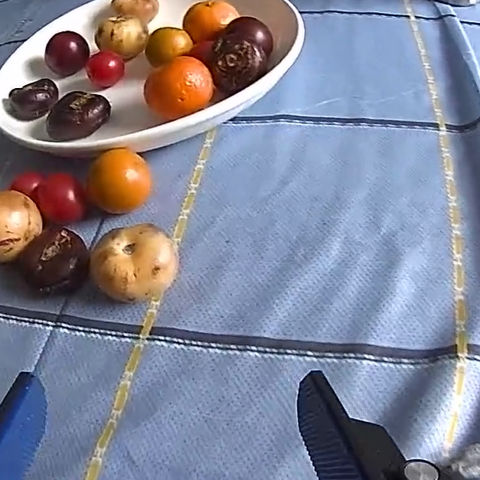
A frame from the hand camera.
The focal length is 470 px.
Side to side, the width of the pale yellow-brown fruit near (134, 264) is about 1.7 inches.
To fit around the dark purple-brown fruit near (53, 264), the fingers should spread 1.5 inches.
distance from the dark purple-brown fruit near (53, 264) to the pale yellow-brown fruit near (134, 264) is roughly 2.0 inches
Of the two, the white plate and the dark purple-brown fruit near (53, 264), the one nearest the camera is the dark purple-brown fruit.
